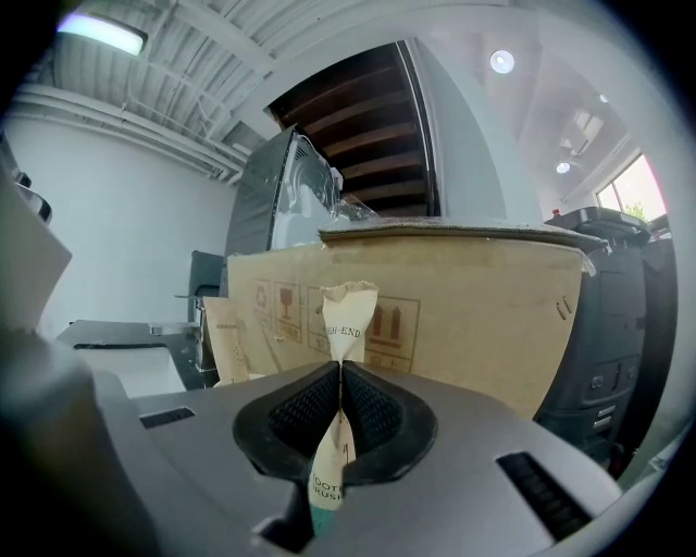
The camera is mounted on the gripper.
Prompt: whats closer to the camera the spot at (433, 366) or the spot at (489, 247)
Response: The spot at (489, 247) is closer.

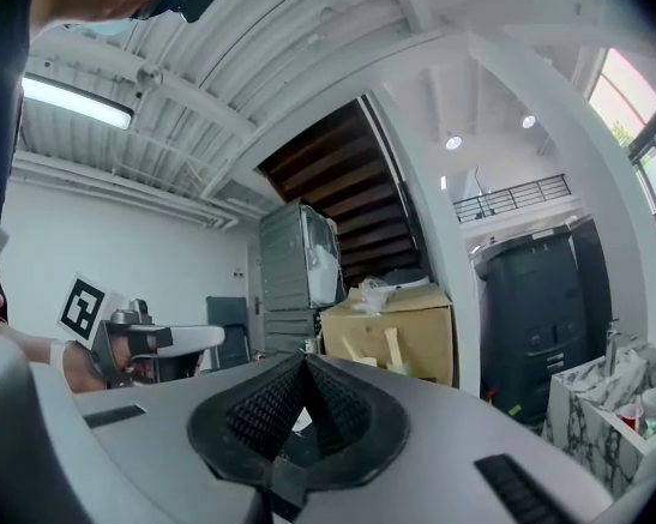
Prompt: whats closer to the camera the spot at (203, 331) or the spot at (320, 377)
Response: The spot at (320, 377) is closer.

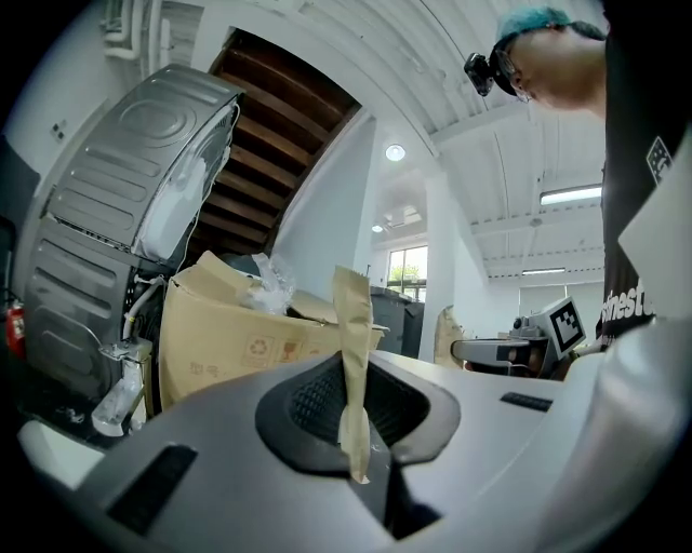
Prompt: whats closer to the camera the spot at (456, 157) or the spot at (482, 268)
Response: The spot at (456, 157) is closer.

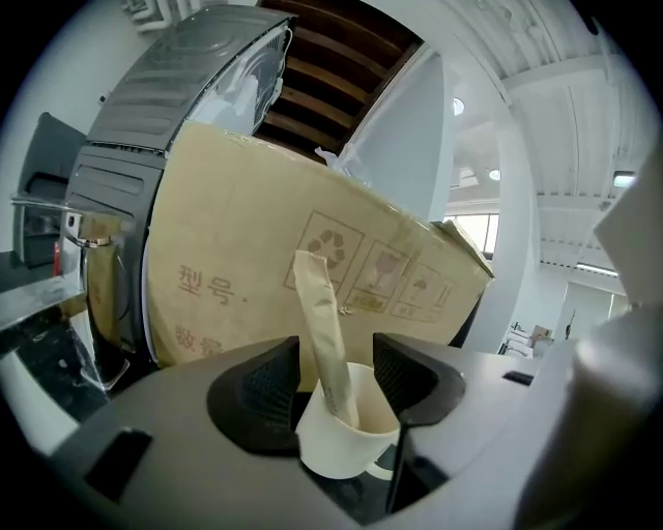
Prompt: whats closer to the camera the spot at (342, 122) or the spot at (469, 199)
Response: The spot at (342, 122) is closer.

